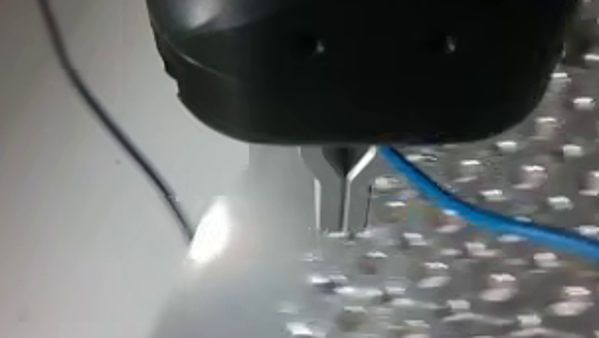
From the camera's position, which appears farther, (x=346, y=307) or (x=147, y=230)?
(x=147, y=230)

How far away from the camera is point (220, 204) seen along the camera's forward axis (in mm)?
241

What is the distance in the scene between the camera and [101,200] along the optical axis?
10.61 inches

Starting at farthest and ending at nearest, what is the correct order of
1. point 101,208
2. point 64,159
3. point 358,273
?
1. point 64,159
2. point 101,208
3. point 358,273

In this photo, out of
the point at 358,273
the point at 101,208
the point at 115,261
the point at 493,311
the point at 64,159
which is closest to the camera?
the point at 493,311

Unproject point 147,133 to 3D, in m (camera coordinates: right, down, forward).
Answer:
(-0.072, -0.017, 0.286)

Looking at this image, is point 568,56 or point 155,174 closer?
point 568,56

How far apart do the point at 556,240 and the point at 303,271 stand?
82mm

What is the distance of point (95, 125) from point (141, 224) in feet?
0.263

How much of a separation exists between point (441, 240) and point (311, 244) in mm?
46

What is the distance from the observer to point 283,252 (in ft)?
0.707

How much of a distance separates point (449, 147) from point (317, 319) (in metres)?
0.077

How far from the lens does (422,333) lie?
179 mm

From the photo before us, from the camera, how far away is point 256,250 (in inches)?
8.69

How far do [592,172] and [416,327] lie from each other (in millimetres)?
74

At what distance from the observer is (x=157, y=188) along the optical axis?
261mm

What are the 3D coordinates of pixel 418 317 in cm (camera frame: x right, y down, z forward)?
(3.6, 4.6, 18.3)

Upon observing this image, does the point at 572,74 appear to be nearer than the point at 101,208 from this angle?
Yes

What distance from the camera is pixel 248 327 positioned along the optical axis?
0.664ft

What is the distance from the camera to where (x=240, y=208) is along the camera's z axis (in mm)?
236

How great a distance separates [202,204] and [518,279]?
0.125 metres

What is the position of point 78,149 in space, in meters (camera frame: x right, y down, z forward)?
(-0.110, -0.010, 0.299)

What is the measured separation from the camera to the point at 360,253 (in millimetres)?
203
